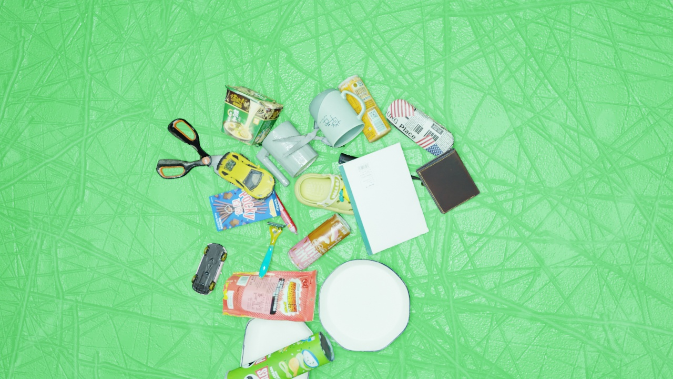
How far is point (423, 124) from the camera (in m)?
1.003
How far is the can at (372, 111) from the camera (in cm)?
106.6
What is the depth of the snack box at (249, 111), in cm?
108.0
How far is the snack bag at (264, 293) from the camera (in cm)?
108.4
